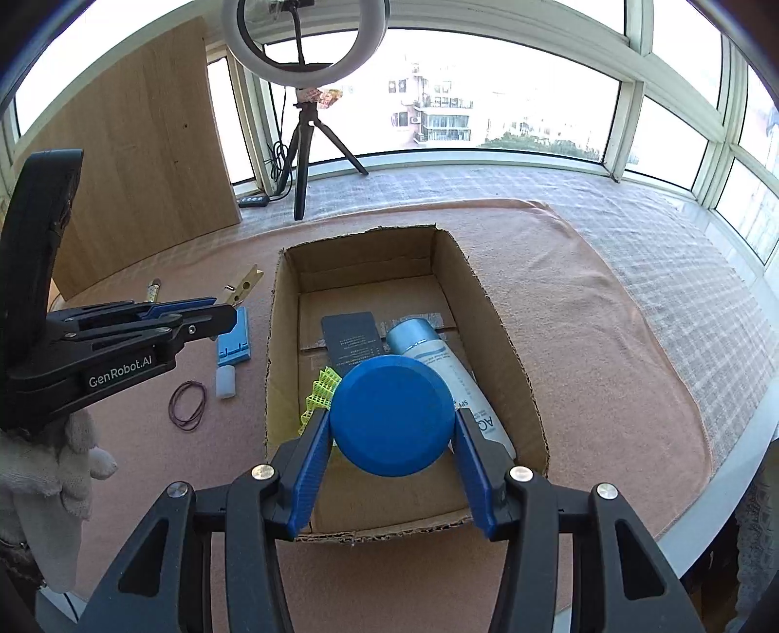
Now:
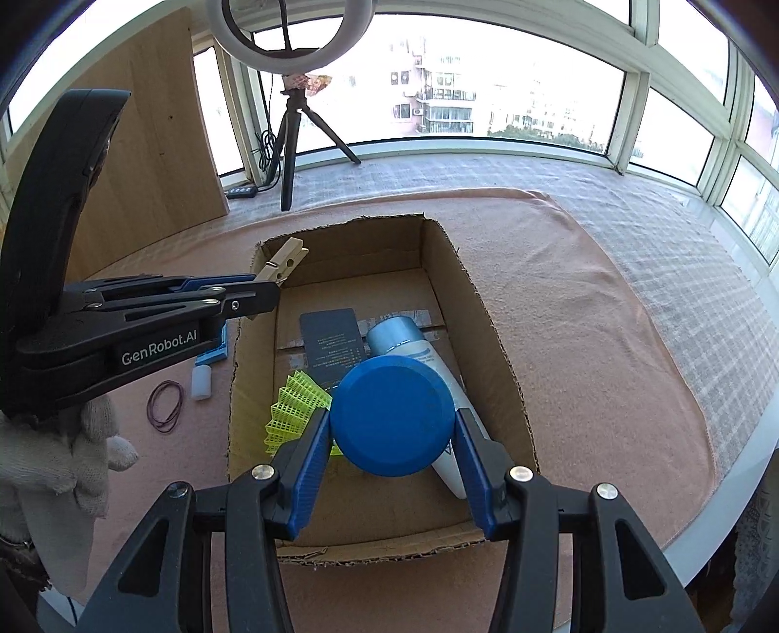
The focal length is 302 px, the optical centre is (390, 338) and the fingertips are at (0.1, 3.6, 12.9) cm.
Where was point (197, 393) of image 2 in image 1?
[222, 392]
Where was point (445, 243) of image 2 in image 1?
[455, 251]
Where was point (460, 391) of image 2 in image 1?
[472, 387]
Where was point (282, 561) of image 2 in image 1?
[319, 540]
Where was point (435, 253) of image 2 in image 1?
[445, 261]
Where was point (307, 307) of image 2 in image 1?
[328, 310]
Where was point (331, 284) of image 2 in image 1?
[349, 289]
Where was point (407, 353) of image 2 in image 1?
[420, 352]
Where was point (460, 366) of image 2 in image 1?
[471, 363]
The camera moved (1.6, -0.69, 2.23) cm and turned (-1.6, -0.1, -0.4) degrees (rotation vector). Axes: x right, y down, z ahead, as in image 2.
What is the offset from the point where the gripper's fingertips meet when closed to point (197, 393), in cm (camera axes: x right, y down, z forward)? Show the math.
In image 1: (222, 392)
Lens distortion: too large to triangulate
Depth by eye ≈ 23.1 cm
Right of the camera ≈ -17.6 cm
Down from the camera ≈ 5.0 cm
Offset = (right, down, depth) − fingertips = (-17.6, 5.0, 23.1) − (0.1, 3.6, 12.9) = (-17.7, 1.4, 10.2) cm
Would closing now pinch that exact spot? no
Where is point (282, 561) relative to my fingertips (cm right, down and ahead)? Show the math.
In image 1: (319, 540)
Lens distortion: too large to triangulate
Depth by eye ≈ 11.2 cm
Right of the camera ≈ -5.4 cm
Down from the camera ≈ 11.0 cm
Offset = (right, down, depth) − fingertips = (-5.4, 11.0, 11.2) − (0.1, 3.6, 12.9) = (-5.5, 7.4, -1.7) cm
Would closing now pinch that exact spot? no
